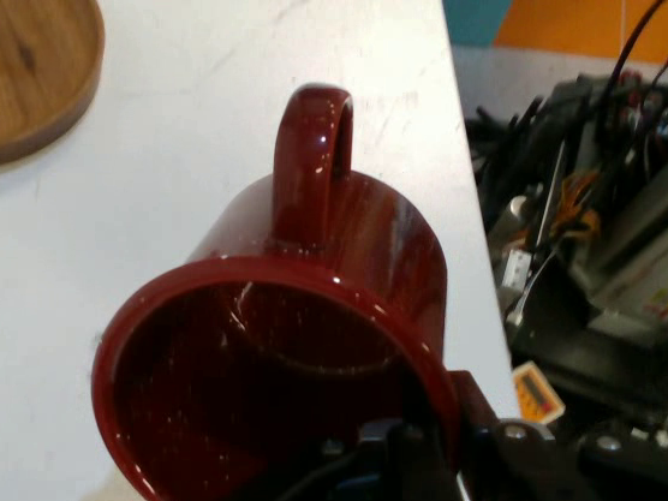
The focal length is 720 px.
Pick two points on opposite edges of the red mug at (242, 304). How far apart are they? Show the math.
Actual span ≈ 8.9 cm
Endpoints: (104, 337), (442, 257)
Span in pixels = √((442 - 104)² + (337 - 257)²) = 347 px
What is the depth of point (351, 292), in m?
0.144
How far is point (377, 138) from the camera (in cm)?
39.7
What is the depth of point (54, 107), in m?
0.362
